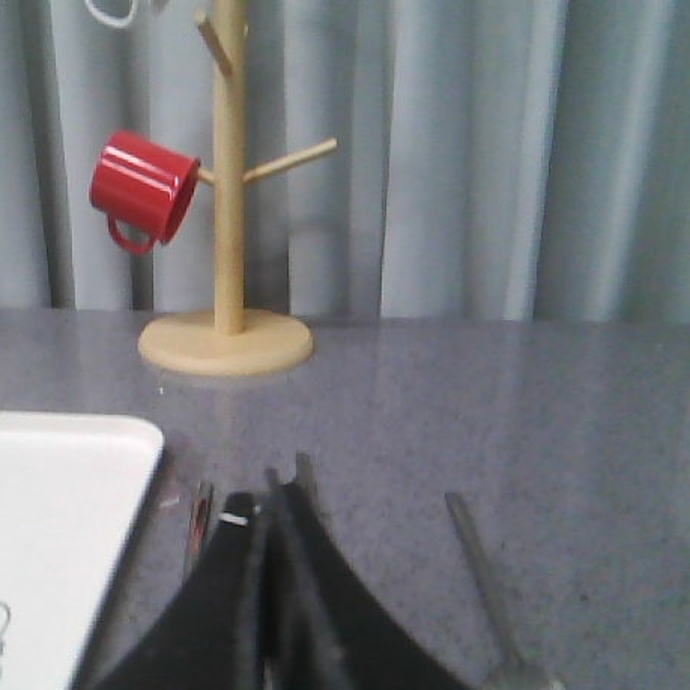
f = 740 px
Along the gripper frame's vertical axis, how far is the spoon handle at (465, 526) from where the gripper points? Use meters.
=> 0.147m down
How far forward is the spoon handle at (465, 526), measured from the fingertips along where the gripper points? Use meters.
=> 0.221m
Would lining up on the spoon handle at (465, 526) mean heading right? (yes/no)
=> Yes
